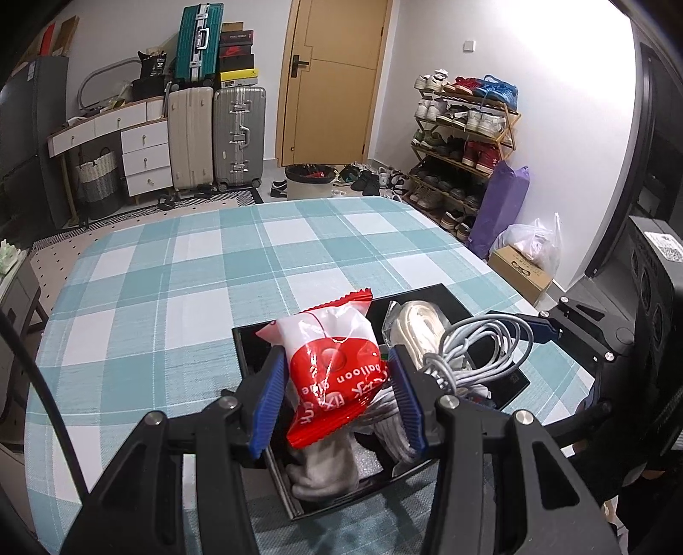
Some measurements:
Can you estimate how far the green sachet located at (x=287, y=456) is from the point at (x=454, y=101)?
I can't spot any green sachet.
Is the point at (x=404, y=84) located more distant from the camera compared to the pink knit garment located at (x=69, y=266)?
I can't find the pink knit garment in this picture.
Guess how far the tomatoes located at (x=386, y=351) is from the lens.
I'd need a view that shows the tomatoes, and this one doesn't.
